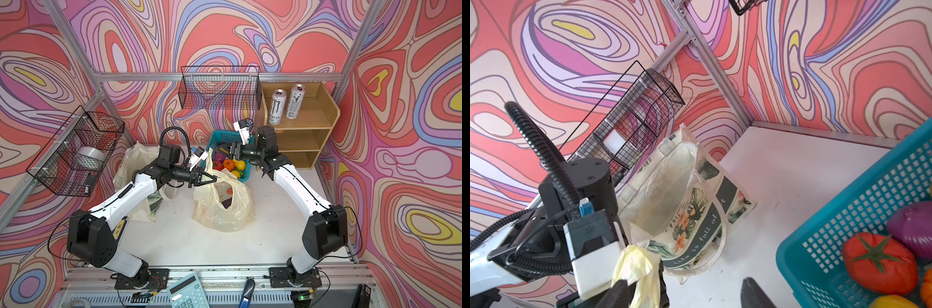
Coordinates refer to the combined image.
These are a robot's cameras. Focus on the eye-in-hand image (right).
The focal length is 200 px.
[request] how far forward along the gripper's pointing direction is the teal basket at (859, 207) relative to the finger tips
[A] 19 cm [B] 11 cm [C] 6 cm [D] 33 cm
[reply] A
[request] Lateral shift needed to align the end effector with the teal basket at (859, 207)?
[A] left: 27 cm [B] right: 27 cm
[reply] B
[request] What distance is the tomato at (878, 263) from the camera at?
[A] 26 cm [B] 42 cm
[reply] A
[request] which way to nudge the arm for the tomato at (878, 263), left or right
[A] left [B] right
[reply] B
